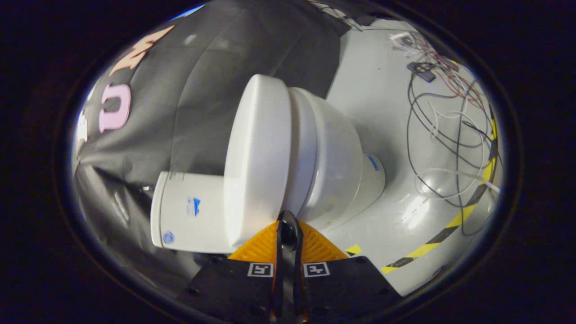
How far off is the tank @ (189,216) from whoever took this picture in meters? 0.366
How far does the camera sit from the floor @ (378,99) in meters? 0.389
From the floor @ (378,99), how far is the tank @ (189,216) in meters? 0.768
Camera-to-point (402,113) range in meters? 0.305
How far off is point (389,253) from point (392,194) in meters? 0.189
